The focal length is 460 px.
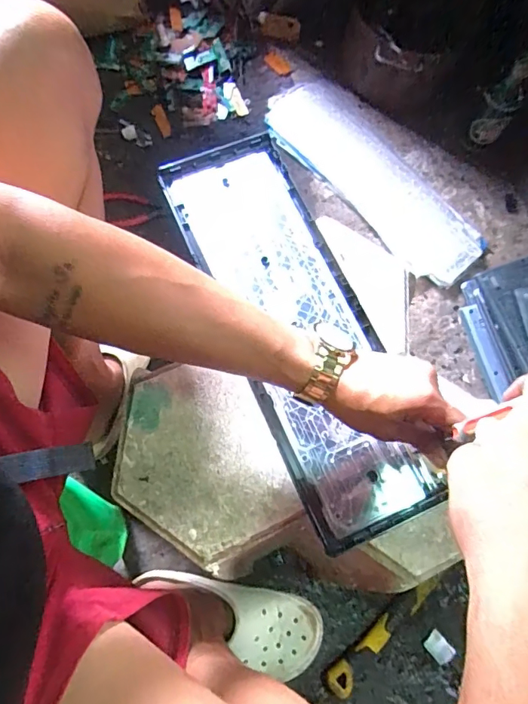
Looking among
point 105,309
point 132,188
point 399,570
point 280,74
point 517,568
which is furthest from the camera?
point 280,74

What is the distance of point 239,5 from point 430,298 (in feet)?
2.15

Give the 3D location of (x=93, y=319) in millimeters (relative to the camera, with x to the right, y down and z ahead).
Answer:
(-117, -22, 315)

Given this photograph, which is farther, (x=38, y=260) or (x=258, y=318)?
(x=258, y=318)

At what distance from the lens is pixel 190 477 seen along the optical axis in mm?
447

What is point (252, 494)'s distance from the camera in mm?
446

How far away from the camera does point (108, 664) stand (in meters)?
0.34

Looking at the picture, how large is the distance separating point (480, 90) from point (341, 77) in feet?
0.82

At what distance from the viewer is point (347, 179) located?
0.85 meters

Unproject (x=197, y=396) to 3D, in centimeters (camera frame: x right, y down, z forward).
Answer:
(-6.8, 4.5, 46.9)

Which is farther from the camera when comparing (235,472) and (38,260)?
(235,472)

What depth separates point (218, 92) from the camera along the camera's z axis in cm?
87.3

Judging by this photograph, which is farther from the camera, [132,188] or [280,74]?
[280,74]

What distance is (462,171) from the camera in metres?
0.86

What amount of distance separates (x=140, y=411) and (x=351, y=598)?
43.0cm

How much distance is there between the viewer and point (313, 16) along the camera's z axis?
2.812 feet

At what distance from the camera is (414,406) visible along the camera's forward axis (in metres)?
0.35

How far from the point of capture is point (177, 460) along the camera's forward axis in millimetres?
450

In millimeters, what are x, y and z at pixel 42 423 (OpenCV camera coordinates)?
(-219, 71, 454)

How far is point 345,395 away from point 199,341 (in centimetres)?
12.3

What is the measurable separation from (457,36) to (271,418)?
719 mm

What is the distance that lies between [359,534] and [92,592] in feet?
0.82

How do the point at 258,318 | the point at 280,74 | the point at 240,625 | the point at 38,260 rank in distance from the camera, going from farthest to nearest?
1. the point at 280,74
2. the point at 240,625
3. the point at 258,318
4. the point at 38,260
